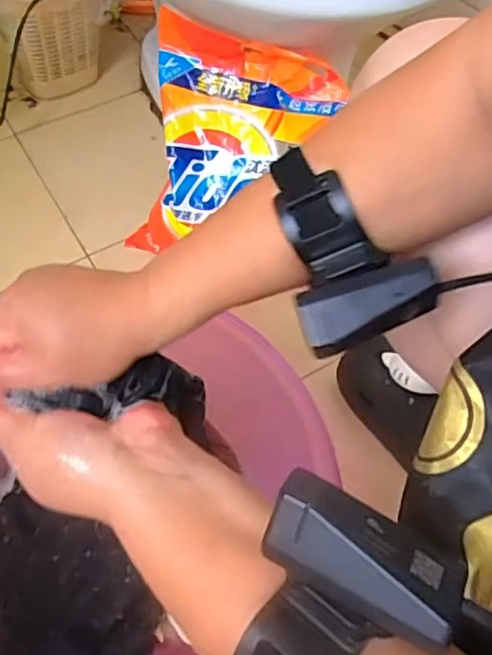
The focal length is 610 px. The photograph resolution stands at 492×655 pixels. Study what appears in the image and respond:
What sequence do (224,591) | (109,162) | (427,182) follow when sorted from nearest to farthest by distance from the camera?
(224,591)
(427,182)
(109,162)

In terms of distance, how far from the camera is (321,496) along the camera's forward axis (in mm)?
246

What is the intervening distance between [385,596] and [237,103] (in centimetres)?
62.0

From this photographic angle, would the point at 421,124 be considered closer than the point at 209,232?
Yes

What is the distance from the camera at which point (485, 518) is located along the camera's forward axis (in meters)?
0.270

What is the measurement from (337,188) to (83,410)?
0.176m

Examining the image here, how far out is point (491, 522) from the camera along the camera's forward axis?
0.882 ft

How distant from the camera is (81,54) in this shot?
3.234 ft

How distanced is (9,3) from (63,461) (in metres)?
0.824

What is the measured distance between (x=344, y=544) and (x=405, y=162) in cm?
16.8

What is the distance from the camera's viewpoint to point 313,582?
0.246 m

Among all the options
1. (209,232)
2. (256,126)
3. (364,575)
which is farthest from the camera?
(256,126)

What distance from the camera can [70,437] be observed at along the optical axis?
1.002ft

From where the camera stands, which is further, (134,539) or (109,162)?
(109,162)

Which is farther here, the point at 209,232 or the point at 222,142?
the point at 222,142

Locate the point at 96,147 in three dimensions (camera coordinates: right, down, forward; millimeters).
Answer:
(-255, -306, 996)

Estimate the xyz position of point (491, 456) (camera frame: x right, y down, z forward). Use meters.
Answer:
(0.095, 0.049, 0.264)

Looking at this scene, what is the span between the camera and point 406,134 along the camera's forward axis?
284 mm

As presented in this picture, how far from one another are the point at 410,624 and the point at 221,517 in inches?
3.40

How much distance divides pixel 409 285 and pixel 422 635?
149 millimetres

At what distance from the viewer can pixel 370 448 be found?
715 millimetres

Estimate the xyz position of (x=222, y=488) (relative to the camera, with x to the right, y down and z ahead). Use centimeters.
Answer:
(-1.2, 7.4, 29.9)

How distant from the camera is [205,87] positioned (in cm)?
73.4
